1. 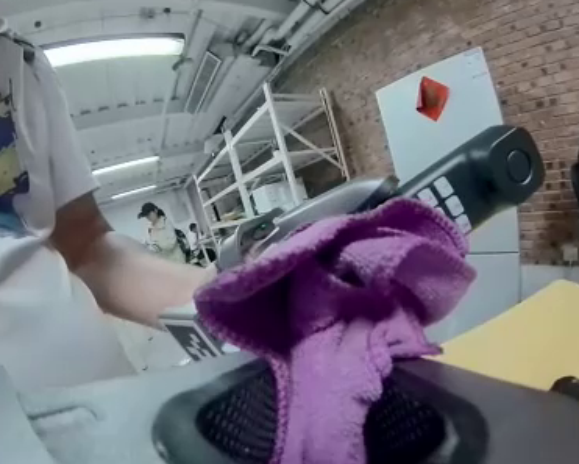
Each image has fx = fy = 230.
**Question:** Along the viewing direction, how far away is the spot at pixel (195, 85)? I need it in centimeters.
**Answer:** 228

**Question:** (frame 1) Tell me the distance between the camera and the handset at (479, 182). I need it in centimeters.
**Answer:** 10

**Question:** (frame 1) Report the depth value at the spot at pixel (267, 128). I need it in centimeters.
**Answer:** 214

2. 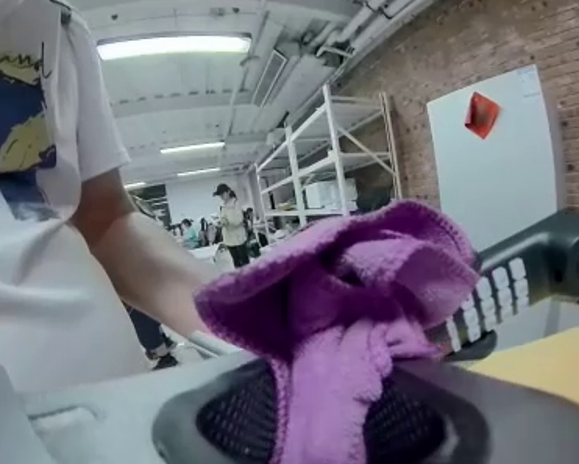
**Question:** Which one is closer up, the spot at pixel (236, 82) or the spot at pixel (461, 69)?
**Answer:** spot at pixel (461, 69)

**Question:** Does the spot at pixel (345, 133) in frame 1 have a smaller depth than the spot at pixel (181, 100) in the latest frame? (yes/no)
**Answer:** yes

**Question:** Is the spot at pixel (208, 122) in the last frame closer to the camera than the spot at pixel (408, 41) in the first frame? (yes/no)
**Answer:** no

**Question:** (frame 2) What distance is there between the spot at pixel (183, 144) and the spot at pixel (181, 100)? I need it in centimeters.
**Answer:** 145

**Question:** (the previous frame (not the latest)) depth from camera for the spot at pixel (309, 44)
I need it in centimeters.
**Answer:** 185

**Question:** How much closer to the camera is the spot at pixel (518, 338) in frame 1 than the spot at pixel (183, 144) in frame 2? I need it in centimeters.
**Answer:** 392

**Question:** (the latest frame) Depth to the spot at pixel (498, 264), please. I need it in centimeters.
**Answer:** 9

